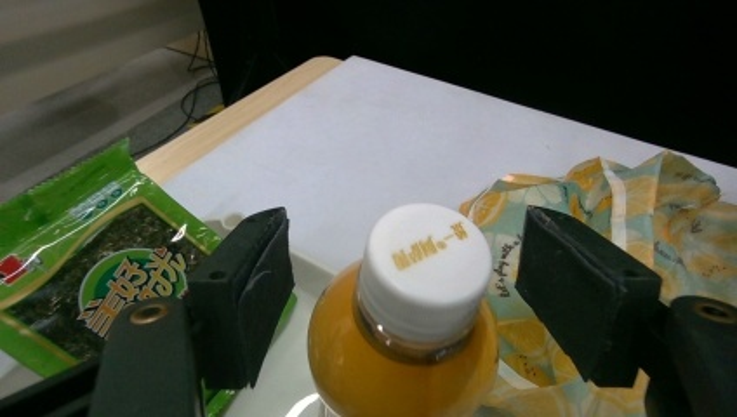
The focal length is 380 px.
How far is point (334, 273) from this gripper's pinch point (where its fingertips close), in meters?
0.134

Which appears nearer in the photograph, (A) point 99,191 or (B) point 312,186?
(A) point 99,191

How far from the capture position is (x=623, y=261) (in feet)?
0.234

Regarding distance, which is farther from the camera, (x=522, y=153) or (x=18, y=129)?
(x=18, y=129)

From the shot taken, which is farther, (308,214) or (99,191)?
(308,214)

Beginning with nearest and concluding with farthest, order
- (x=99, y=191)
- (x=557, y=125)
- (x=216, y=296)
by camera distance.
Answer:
(x=216, y=296) → (x=99, y=191) → (x=557, y=125)

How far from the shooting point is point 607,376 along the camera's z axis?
0.232 feet

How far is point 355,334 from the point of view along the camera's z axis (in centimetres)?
8.6

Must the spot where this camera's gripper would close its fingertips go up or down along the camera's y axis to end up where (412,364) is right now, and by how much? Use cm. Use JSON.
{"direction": "down", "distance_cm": 3.1}

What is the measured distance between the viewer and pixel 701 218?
265 mm

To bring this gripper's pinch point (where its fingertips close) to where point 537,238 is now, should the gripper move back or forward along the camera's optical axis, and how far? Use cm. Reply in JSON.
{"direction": "back", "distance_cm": 2.0}

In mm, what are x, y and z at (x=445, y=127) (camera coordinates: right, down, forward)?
(90, -92, 433)

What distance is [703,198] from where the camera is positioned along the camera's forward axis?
267 millimetres

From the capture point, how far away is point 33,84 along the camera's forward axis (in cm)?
113.9

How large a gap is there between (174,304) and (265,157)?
0.322m

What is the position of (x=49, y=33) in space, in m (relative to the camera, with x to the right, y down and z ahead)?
(-0.960, -0.525, 1.130)

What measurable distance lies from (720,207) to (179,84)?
193.2 cm

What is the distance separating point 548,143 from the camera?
42.4 centimetres

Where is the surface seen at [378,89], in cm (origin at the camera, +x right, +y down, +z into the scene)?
(1.4, -15.1, 48.2)

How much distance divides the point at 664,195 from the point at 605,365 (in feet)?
0.869

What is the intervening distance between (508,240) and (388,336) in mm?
166

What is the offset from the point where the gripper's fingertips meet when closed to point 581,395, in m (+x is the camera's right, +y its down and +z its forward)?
(0.085, 0.077, 0.053)

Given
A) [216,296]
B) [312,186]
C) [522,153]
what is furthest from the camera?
[522,153]

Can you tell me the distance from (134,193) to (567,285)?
232 millimetres

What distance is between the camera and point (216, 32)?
1.212 m

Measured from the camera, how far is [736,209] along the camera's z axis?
0.875 ft
